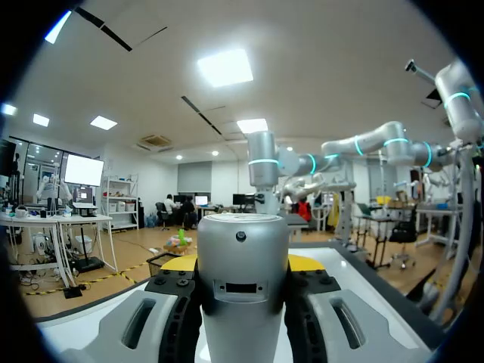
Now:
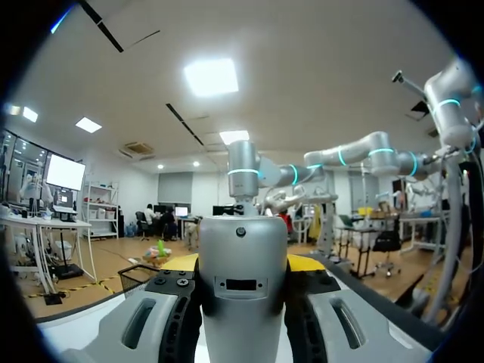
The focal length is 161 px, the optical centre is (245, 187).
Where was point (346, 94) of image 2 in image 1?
[361, 80]
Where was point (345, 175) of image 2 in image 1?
[364, 163]
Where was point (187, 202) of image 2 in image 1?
[206, 191]
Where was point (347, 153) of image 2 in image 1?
[363, 143]
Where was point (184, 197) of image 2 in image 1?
[204, 186]
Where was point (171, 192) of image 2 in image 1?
[190, 182]
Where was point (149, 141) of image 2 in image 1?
[166, 133]
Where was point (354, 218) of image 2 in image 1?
[372, 207]
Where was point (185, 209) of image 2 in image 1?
[205, 197]
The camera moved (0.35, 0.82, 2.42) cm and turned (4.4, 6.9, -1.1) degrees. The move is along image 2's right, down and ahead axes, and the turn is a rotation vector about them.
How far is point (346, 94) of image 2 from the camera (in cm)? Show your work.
Match in image 1: (361, 80)
Lens distortion: too large to triangulate
Estimated depth: about 176.9 cm
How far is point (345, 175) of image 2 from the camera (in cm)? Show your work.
Match in image 1: (364, 163)
Lens distortion: too large to triangulate
Estimated depth: about 446.3 cm
